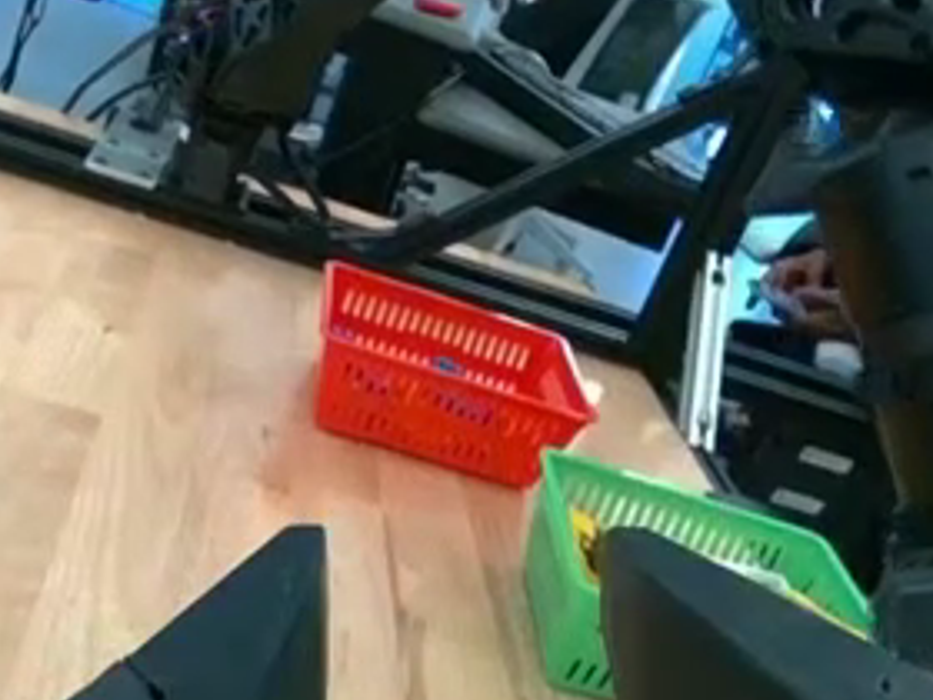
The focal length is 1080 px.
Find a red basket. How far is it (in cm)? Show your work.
Position in the image: (444, 381)
Edge pixels: (325, 343), (585, 426)
Size in pixels = √((585 − 325)² + (426 − 343)²) = 273 px
True size ≈ 14.1 cm
Distance = focal length × true size ÷ size in pixels = 1080 × 14.1 ÷ 273 = 55.8 cm
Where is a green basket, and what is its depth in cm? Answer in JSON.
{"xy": [621, 498], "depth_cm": 51.0}
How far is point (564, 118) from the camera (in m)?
1.148
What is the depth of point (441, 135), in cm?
110.4
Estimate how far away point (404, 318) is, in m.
0.646
